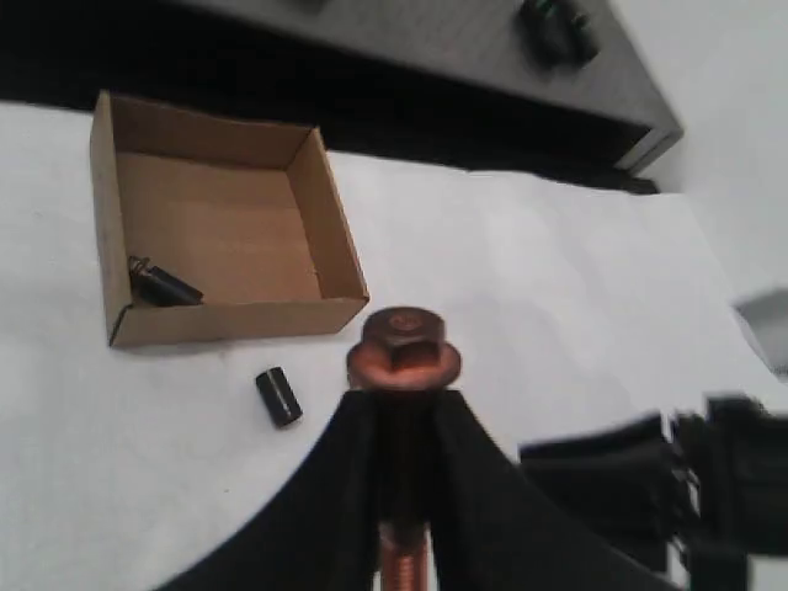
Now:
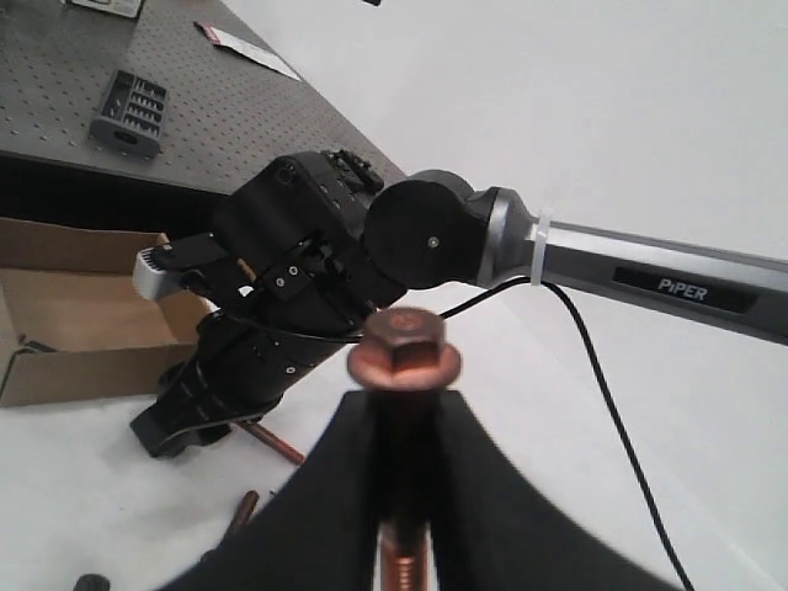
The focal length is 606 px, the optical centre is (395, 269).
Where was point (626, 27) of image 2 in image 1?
out of view
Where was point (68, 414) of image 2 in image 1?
[185, 360]
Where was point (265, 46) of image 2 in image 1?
out of view
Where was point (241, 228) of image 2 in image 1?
moved
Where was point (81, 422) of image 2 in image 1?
[198, 373]
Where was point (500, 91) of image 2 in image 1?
out of view
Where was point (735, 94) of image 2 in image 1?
out of view
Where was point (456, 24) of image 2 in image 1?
out of view
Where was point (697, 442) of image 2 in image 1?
out of view
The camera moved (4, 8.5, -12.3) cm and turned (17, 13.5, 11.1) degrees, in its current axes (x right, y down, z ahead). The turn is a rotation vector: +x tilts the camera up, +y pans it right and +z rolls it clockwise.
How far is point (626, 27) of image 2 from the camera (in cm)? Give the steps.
Match in image 1: out of view, so can't triangulate
Estimated depth ~ 85.9 cm
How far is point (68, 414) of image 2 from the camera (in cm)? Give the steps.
Match in image 1: (185, 360)
Lens distortion: small
Without the rotation = (185, 360) rotated by (-17, -13.5, -11.1) degrees = (18, 651)
Disparity in y = 651 - 414 = 237 px
Pixels from centre = 651 - 269 = 382 px
Depth = (focal length * move down - pixels from centre * move ahead) / disparity = (606 * 8.5 - 382 * (-12.3)) / 237 = (5151 - (-4698.6)) / 237 = 9849.6 / 237 = 41.6 cm
